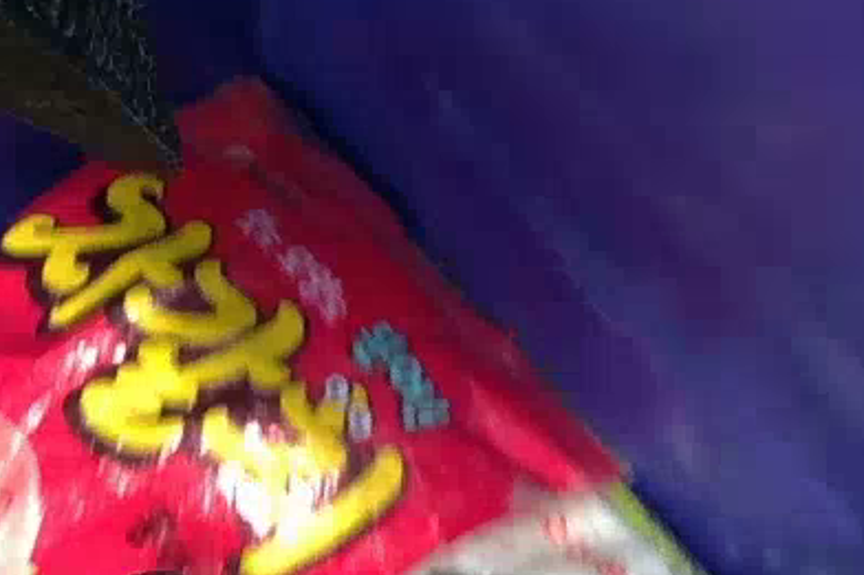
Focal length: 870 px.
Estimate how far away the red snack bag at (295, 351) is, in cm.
24.4
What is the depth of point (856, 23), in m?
0.13
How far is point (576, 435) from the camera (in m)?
0.27
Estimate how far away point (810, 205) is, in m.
0.16
